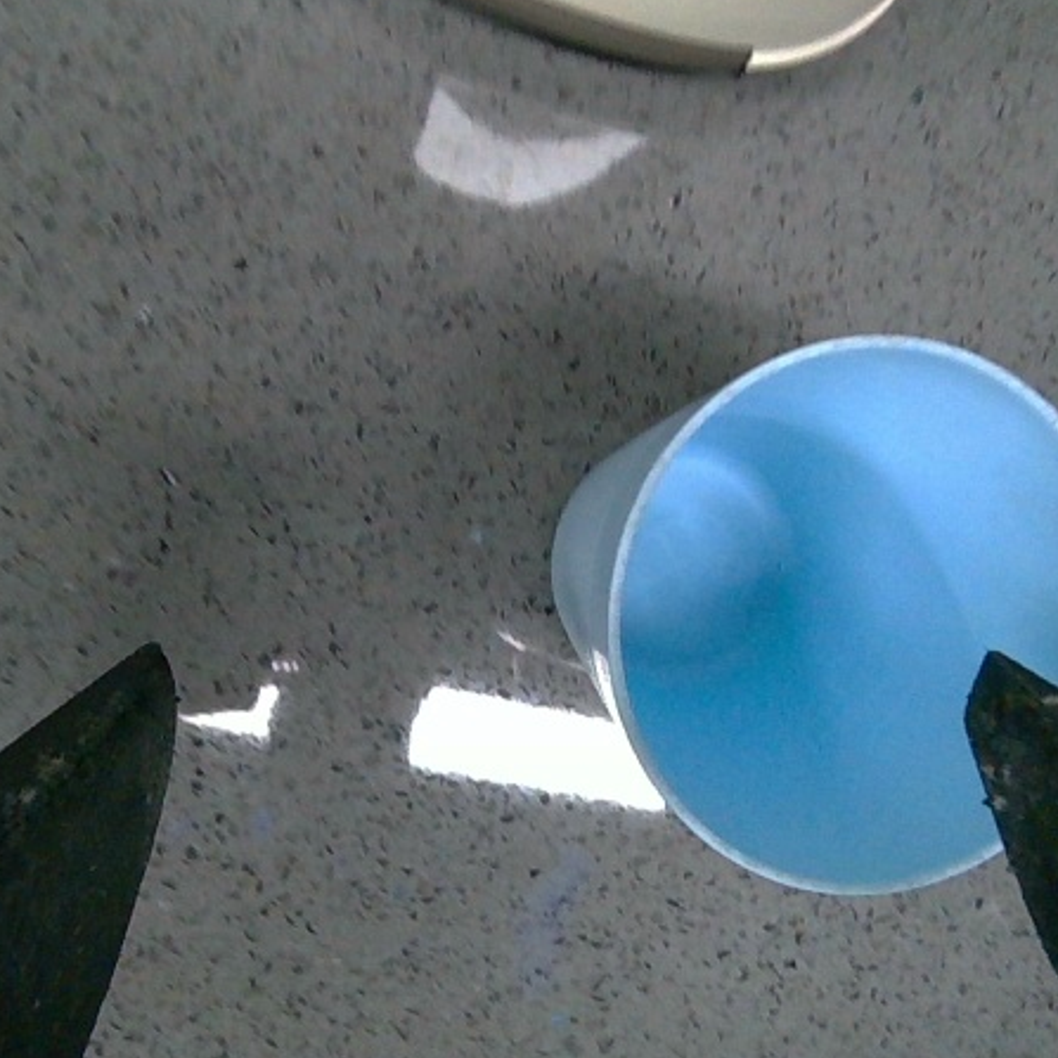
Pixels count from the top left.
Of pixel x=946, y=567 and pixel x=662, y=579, pixel x=662, y=579 is lower.
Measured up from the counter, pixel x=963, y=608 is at six centimetres.
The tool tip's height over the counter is ten centimetres.
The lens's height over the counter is twenty centimetres.
